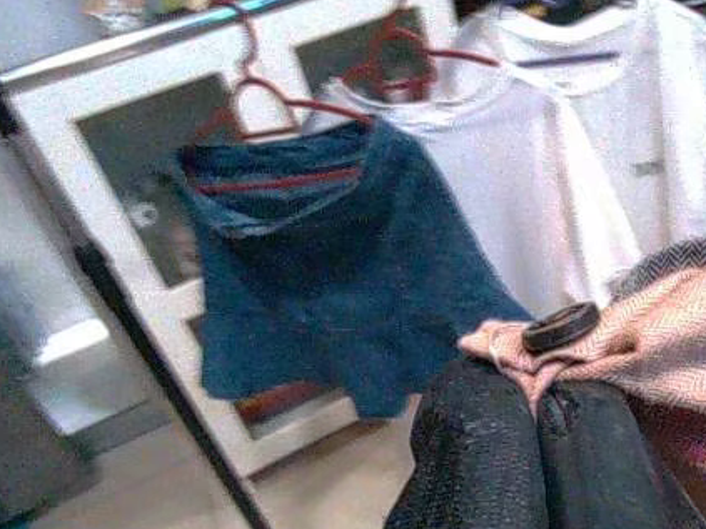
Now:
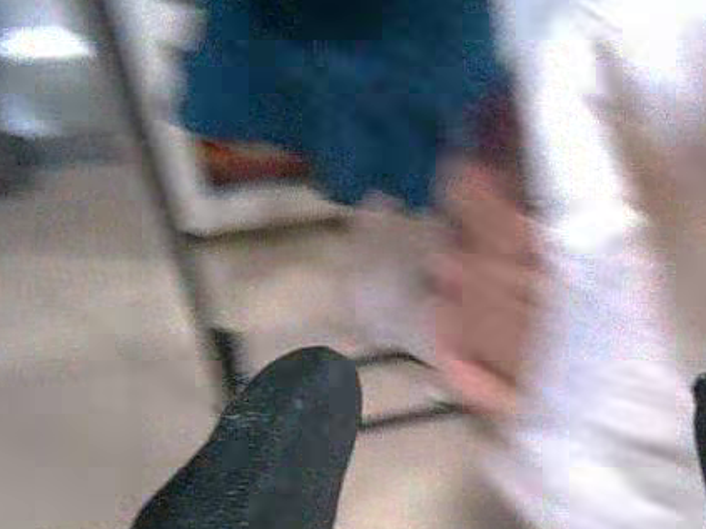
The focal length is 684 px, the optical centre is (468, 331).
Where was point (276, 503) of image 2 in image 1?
on the gripper
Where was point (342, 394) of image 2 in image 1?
on the gripper
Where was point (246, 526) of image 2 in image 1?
on the gripper
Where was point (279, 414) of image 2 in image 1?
on the gripper
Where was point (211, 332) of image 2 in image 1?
out of view
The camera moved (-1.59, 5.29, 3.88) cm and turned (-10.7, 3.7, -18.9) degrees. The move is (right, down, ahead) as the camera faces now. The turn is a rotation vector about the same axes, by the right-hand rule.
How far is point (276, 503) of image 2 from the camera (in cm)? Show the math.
Same point in image 1: it moves with the camera, so can't triangulate
Depth ≈ 6.5 cm
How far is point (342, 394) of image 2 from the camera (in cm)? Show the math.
Same point in image 1: it moves with the camera, so can't triangulate
Depth ≈ 9.2 cm
